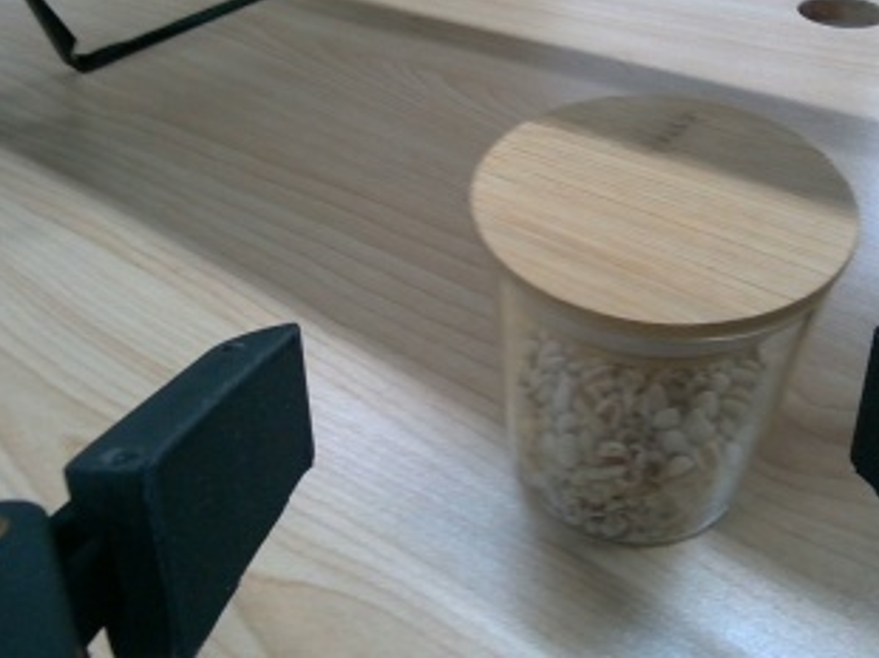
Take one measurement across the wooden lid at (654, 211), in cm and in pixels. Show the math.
Physical span ~ 6.5 cm
Endpoints: (475, 192), (855, 234)
Span in pixels = sqrt((855 - 475)**2 + (234 - 192)**2) = 382 px
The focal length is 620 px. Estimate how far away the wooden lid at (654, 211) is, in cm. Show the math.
Distance = focal length * physical span / span in pixels = 620 * 6.5 / 382 = 10.5 cm
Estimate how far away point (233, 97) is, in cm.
32.0
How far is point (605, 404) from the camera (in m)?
0.11
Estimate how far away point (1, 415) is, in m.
0.18
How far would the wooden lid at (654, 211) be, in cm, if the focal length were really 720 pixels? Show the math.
Distance = focal length * physical span / span in pixels = 720 * 6.5 / 382 = 12.3 cm
